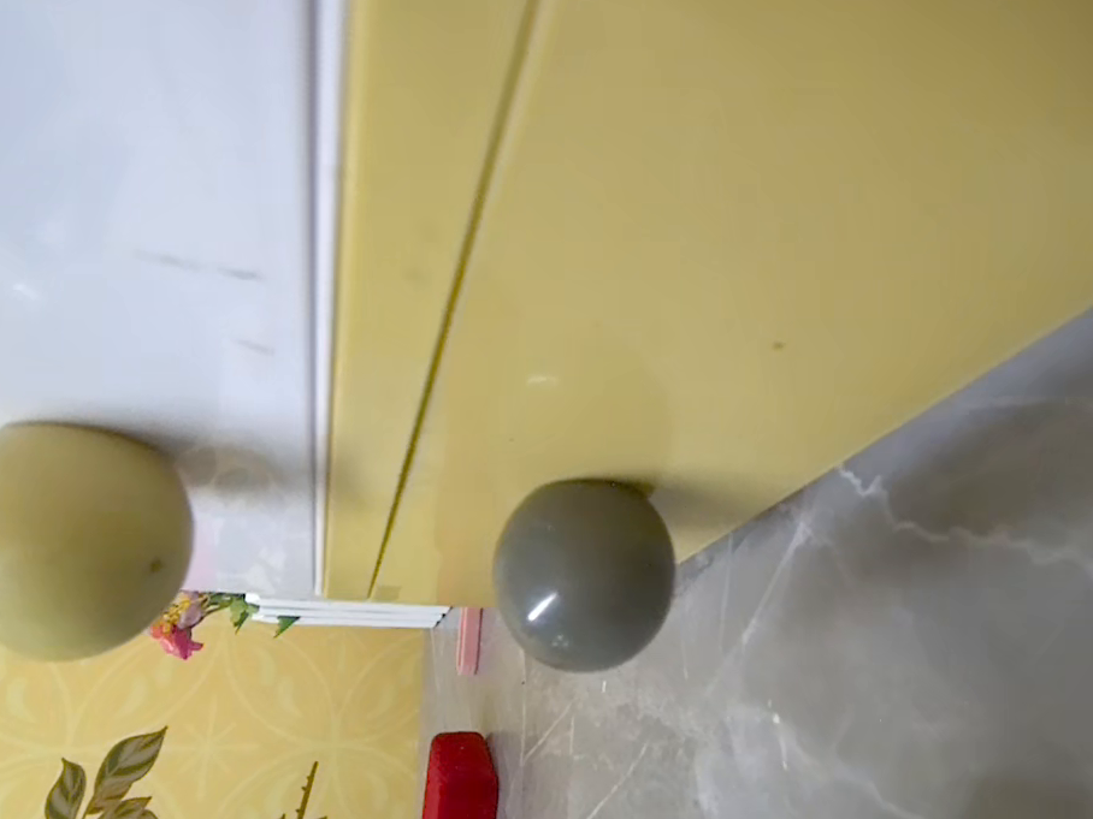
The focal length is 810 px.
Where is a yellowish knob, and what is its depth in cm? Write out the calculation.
Pixel: (61, 520)
Opposite edges: (26, 655), (83, 427)
Size in the image = √((83 - 26)² + (655 - 427)²) = 235 px
Physical size ≈ 2.7 cm
Distance from the camera = focal length · physical size / size in the image = 810 · 2.7 / 235 = 9.3 cm
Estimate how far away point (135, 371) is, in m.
0.088
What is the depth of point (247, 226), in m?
0.067
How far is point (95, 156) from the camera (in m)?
0.059
